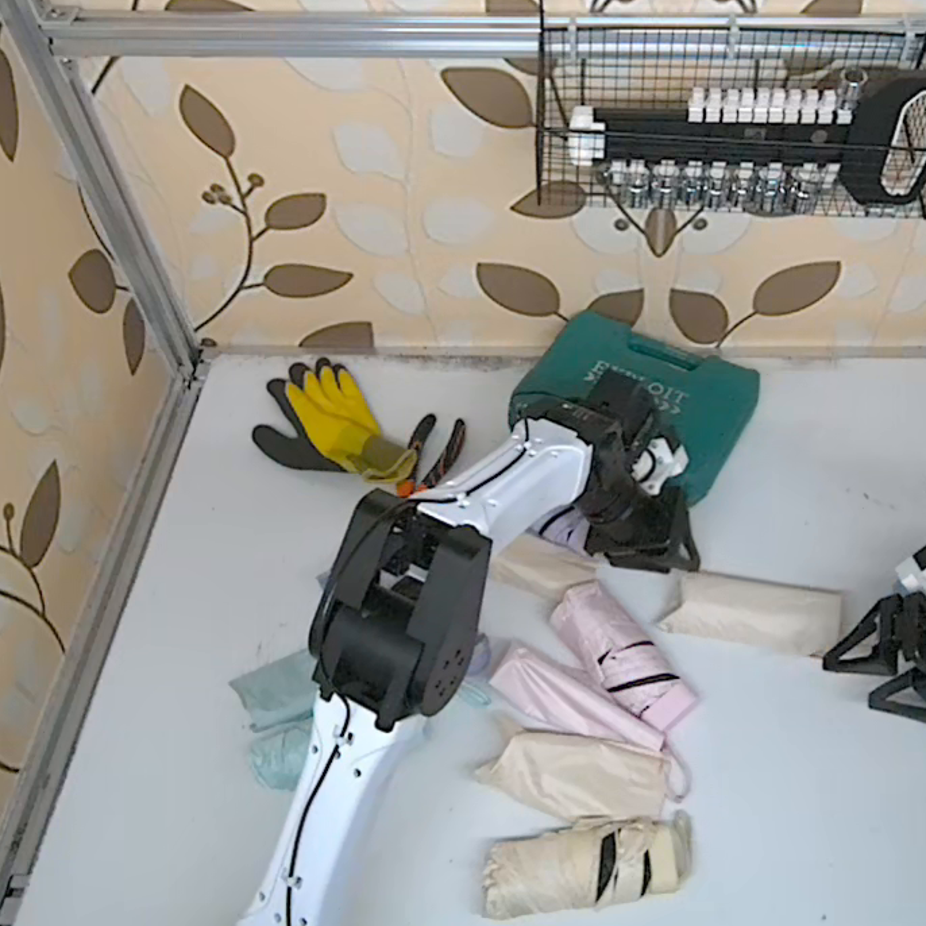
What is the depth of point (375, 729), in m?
0.634
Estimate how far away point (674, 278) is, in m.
1.186
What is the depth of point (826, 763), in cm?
91.1
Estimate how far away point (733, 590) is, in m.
0.977
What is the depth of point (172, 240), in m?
1.146
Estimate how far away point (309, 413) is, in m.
1.134
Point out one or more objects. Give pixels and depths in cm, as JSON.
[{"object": "pink empty umbrella sleeve", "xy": [543, 697], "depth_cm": 90.7}, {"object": "cream bare folded umbrella", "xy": [590, 860], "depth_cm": 80.9}, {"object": "cream empty umbrella sleeve", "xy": [583, 768], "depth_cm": 88.2}, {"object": "black rear wire basket", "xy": [693, 99], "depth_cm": 82.3}, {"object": "black socket bit holder", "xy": [892, 135], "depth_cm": 85.3}]
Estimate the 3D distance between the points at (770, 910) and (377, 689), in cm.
39.9
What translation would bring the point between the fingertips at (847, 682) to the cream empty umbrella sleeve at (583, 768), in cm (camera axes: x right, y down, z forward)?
-22.8, 8.2, 2.2
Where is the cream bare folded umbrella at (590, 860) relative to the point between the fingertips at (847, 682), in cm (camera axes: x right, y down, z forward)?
-22.2, 13.3, -5.1
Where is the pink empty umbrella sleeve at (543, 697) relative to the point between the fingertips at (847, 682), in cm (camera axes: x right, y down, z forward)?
-26.5, 2.4, 4.7
